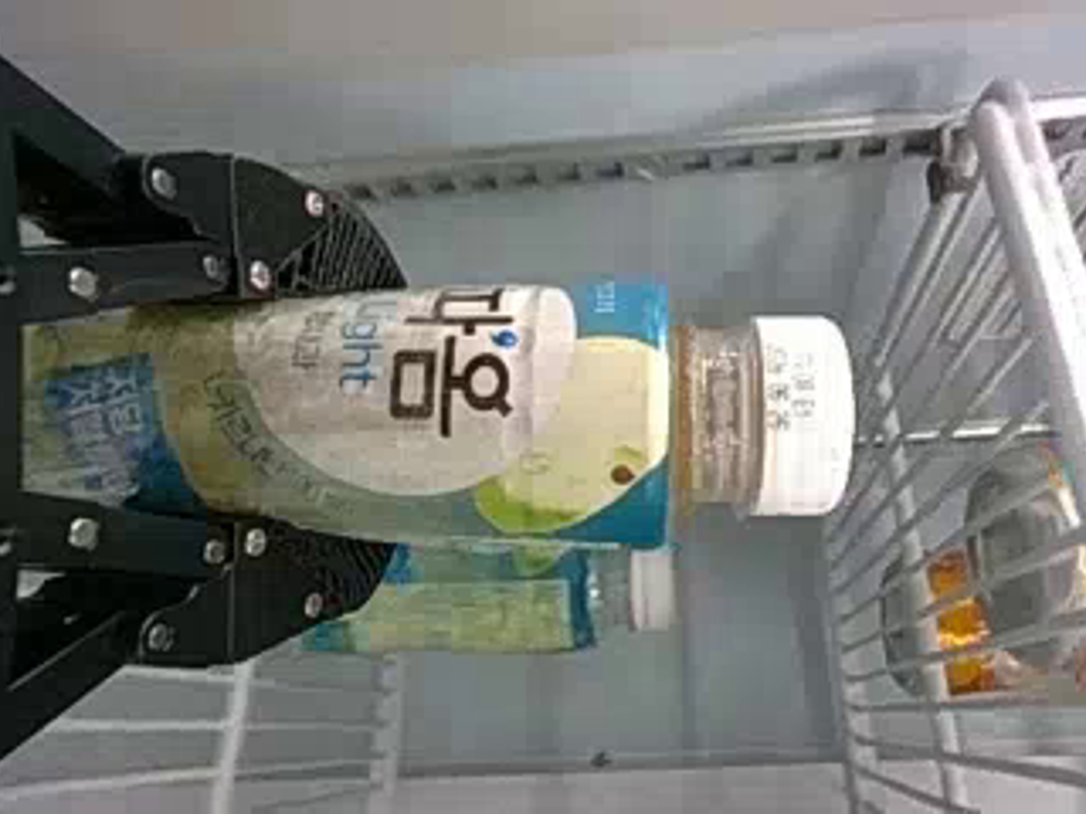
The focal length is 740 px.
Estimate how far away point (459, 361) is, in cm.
12.9
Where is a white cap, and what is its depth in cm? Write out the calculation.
Pixel: (809, 415)
Edge pixels: (801, 514), (805, 318)
Apparent size = sqrt((805 - 801)^2 + (514 - 318)^2) = 196 px
Actual size: about 3.7 cm
Depth = focal length * actual size / apparent size = 740 * 3.7 / 196 = 14.0 cm
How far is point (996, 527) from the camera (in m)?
0.220
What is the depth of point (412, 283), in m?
0.296
